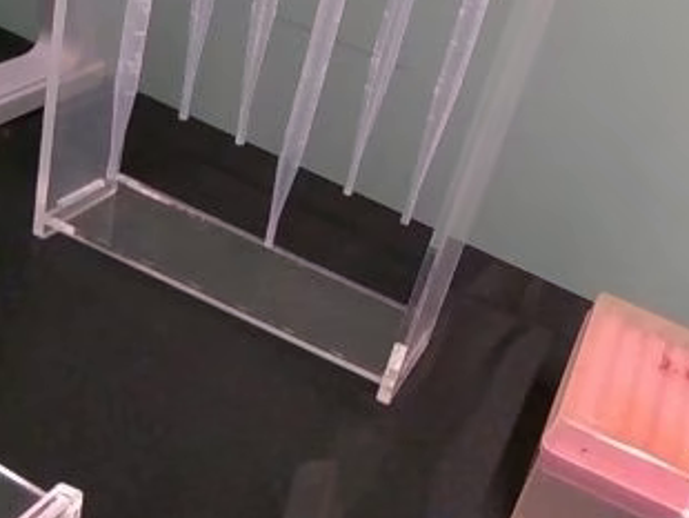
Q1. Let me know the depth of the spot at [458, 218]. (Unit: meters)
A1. Roughly 0.301 m

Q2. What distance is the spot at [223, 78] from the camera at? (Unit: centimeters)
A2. Roughly 81.5 cm

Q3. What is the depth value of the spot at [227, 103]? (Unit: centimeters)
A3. Roughly 81.9 cm

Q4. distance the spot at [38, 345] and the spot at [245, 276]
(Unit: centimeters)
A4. Roughly 8.1 cm

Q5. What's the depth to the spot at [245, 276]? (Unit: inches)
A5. Roughly 14.1 in

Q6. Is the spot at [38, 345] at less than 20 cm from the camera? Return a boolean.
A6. False

